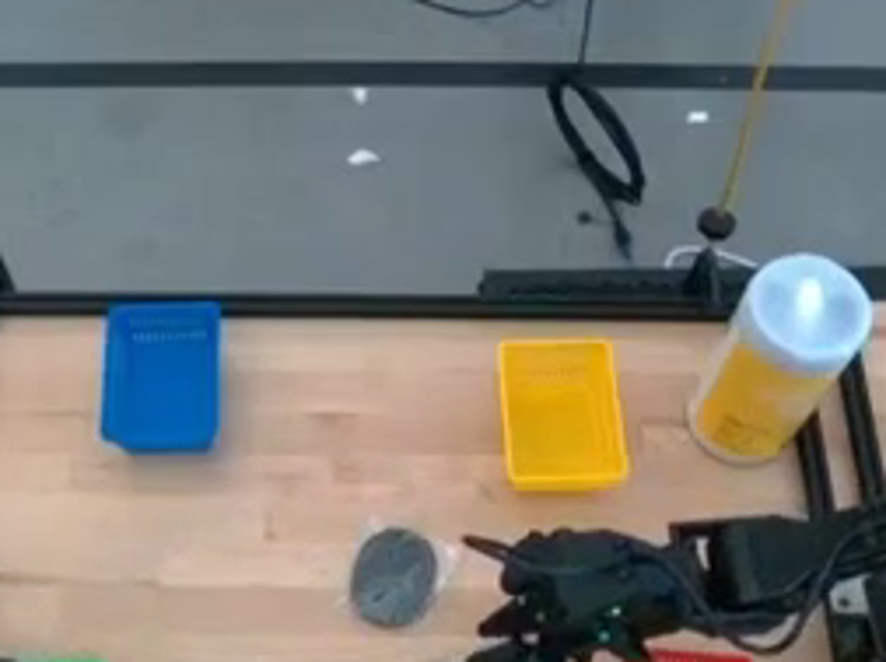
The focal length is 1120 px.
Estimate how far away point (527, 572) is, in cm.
83.1
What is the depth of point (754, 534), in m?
0.79
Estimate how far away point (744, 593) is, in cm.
78.3
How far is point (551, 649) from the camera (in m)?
0.87
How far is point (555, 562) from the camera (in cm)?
85.4
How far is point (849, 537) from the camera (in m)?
0.75
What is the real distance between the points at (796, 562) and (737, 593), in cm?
4.6
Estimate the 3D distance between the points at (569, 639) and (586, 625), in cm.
2.0
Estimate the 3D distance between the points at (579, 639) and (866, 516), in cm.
22.7
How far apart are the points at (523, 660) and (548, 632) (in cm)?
3.8
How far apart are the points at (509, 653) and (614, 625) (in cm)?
8.3
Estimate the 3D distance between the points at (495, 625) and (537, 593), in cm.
13.0
